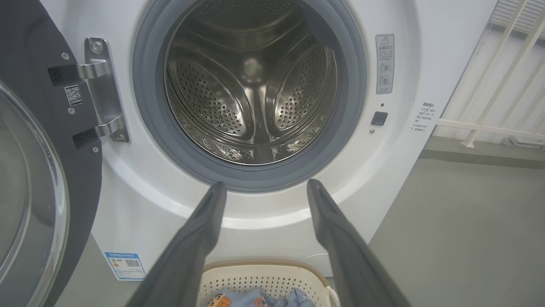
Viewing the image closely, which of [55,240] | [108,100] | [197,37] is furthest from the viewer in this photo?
[197,37]

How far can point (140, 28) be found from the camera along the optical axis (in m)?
0.245

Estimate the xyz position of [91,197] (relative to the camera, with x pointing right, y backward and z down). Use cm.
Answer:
(-24.2, -26.8, 4.4)

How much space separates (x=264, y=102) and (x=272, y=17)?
22.6 centimetres

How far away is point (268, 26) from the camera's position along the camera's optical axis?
53.8 cm

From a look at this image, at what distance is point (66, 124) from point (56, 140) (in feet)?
0.068

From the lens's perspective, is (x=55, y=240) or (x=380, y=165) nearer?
(x=55, y=240)

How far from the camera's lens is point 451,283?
61.4 cm

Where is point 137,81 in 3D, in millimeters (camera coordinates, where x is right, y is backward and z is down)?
(-182, -274, -111)

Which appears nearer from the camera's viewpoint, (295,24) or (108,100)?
(108,100)

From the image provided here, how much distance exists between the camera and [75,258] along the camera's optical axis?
0.850 ft

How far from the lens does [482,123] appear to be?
139.9 centimetres

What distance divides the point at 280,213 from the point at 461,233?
84.4cm

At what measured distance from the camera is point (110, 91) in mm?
271

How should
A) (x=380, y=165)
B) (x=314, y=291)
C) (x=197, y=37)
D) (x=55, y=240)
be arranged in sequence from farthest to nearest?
1. (x=197, y=37)
2. (x=314, y=291)
3. (x=380, y=165)
4. (x=55, y=240)

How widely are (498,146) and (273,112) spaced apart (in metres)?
1.883

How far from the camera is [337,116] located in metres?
0.347

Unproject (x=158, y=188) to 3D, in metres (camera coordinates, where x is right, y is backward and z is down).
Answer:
(-0.204, -0.366, 0.044)

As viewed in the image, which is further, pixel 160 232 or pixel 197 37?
pixel 197 37

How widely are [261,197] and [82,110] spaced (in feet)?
0.960

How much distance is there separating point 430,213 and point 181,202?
99.8cm

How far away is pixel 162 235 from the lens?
0.405 m

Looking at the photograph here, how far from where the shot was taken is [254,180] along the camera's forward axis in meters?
0.388
